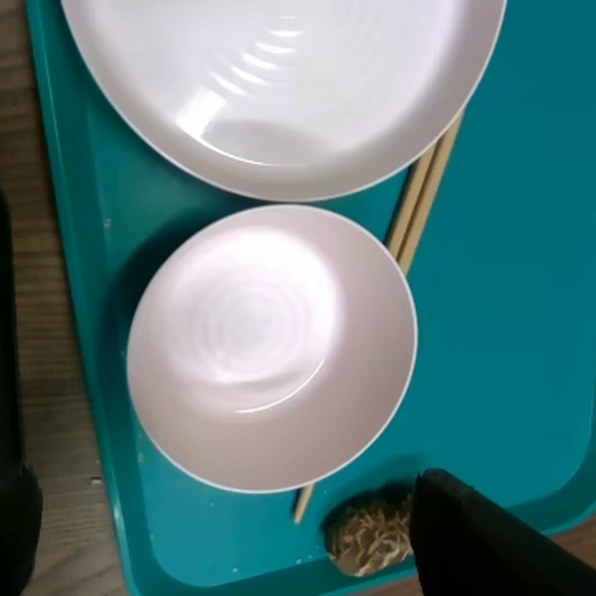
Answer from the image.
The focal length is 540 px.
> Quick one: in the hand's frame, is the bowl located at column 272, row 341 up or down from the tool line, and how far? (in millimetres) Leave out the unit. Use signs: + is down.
57
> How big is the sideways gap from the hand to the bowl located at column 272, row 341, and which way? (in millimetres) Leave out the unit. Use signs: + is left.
-21
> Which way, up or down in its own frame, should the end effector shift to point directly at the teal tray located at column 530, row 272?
down
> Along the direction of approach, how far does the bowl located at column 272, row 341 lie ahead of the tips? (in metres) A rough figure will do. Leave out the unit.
0.15
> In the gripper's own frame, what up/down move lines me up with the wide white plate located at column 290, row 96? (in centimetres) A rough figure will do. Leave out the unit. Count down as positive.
-5
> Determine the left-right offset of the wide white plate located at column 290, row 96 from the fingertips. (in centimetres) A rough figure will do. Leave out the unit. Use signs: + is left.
-3
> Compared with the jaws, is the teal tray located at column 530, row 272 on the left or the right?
right
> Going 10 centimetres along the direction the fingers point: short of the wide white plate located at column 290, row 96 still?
yes
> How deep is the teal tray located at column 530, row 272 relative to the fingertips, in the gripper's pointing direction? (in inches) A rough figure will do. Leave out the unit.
8
